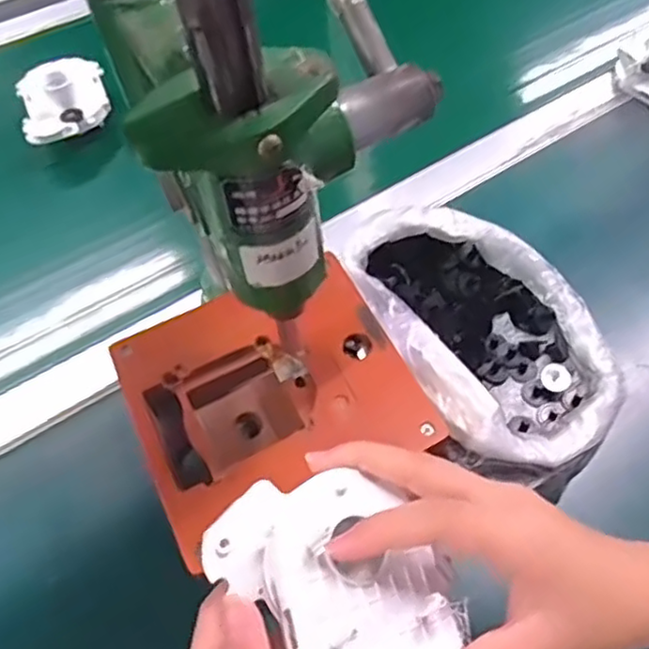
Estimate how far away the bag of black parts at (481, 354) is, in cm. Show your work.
Endpoints: (409, 207), (573, 459)
Physical span ≈ 20.8 cm
Span in the image = sqrt((573 - 409)^2 + (459 - 207)^2) = 301 px
Focal length ≈ 650 px
Distance from the camera = focal length * physical span / span in the image = 650 * 20.8 / 301 = 44.9 cm
